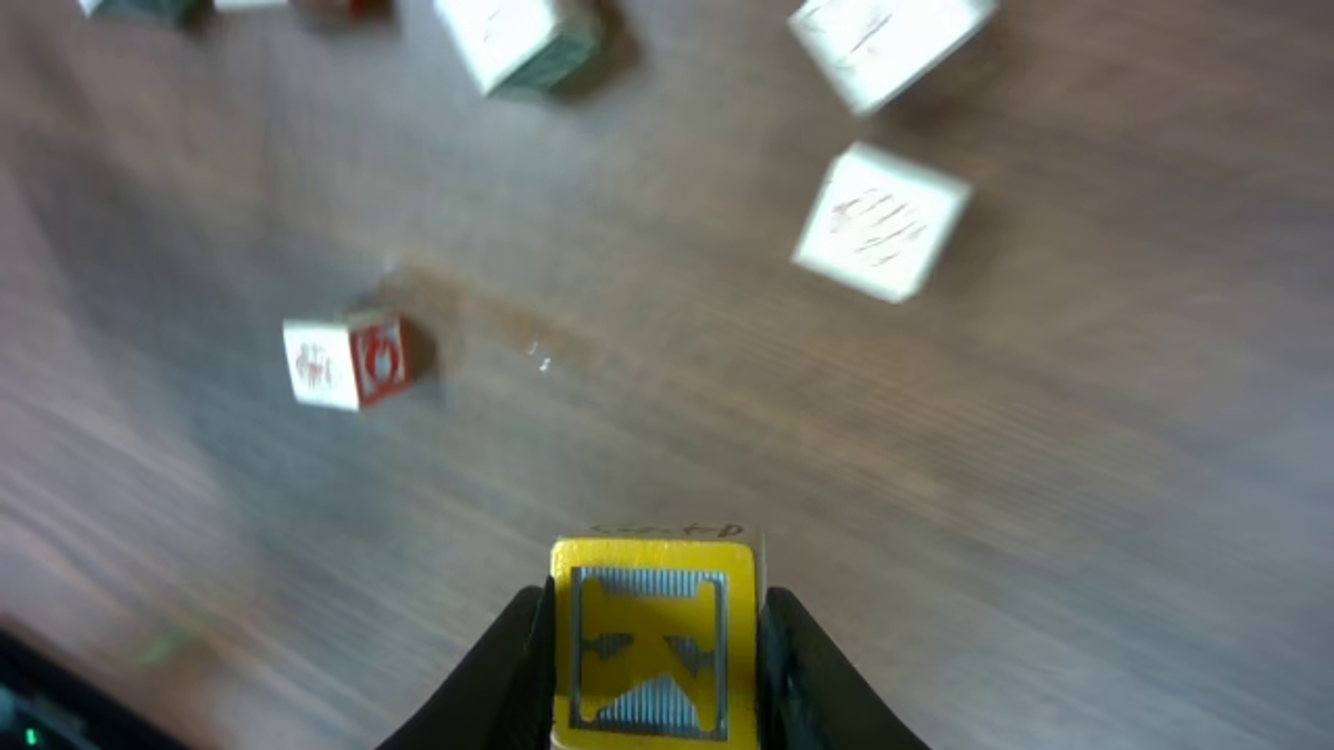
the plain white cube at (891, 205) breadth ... 3.3cm.
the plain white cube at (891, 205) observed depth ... 16.9cm.
